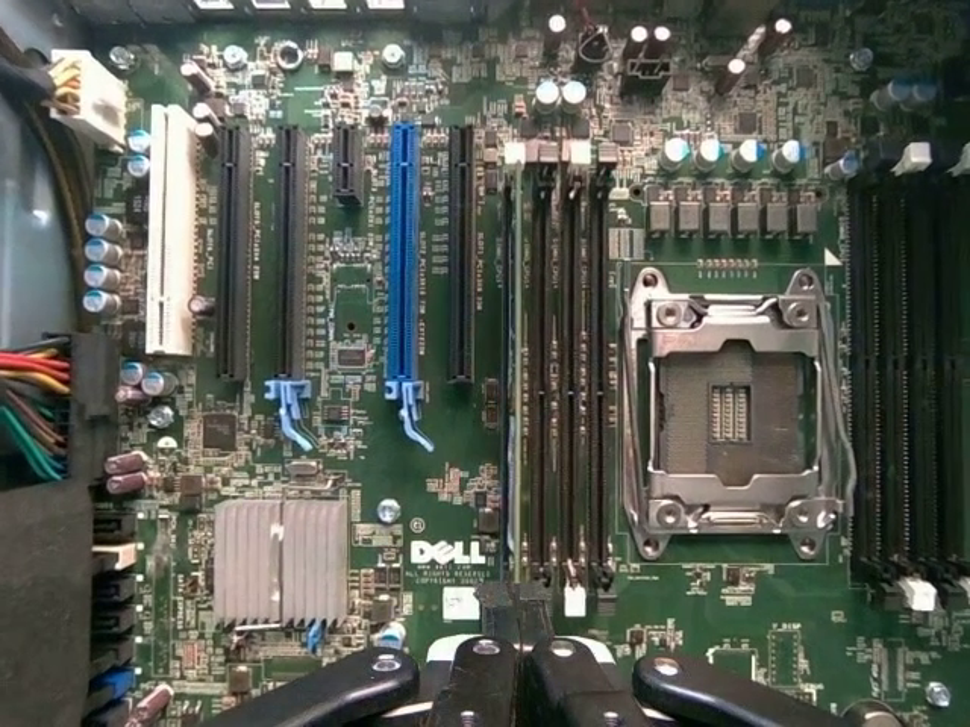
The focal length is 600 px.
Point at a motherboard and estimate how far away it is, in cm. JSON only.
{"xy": [537, 299], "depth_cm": 21.3}
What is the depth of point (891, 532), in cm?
20.7
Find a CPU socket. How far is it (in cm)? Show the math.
Location: (725, 371)
Edges: (731, 296), (731, 533)
Apparent size = 533 - 296 = 237 px
True size: about 8.3 cm
Depth = focal length * true size / apparent size = 600 * 8.3 / 237 = 21.0 cm
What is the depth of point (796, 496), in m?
0.21
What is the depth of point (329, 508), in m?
0.21
